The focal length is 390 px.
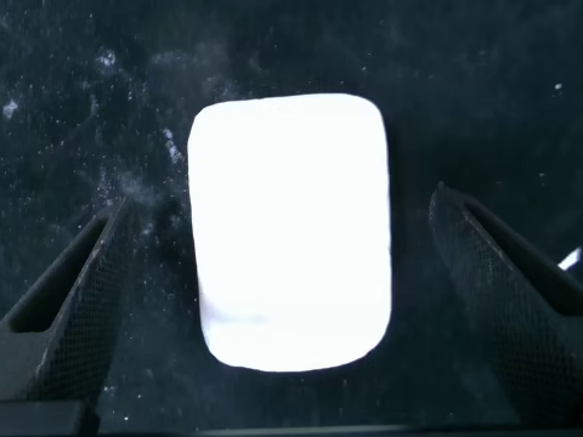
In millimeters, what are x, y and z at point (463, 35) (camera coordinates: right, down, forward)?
(60, -64, 143)

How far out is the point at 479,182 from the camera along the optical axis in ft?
0.490

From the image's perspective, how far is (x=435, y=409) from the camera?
0.507 feet

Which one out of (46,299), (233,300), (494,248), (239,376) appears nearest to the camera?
(46,299)

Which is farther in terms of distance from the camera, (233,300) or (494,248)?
(233,300)

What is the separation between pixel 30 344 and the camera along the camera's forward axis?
65 millimetres

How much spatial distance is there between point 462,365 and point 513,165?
0.252ft

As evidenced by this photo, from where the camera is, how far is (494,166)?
0.490 ft

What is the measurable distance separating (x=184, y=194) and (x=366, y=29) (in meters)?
0.085

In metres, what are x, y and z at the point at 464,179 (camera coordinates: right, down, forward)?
(0.062, -0.014, 0.148)

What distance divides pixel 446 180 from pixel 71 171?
5.25 inches

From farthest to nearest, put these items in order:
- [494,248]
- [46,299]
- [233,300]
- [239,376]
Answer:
[239,376], [233,300], [494,248], [46,299]

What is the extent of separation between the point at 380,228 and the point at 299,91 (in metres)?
0.056

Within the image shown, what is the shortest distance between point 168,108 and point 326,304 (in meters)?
0.083

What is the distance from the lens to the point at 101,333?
85 millimetres

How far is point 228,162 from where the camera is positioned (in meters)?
0.116

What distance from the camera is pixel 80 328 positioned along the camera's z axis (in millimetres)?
76

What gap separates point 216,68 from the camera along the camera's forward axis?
0.434 ft

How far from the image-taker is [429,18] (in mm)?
141

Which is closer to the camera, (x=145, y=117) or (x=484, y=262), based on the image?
(x=484, y=262)

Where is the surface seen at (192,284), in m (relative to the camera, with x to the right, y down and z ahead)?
(-0.036, 0.024, 0.138)
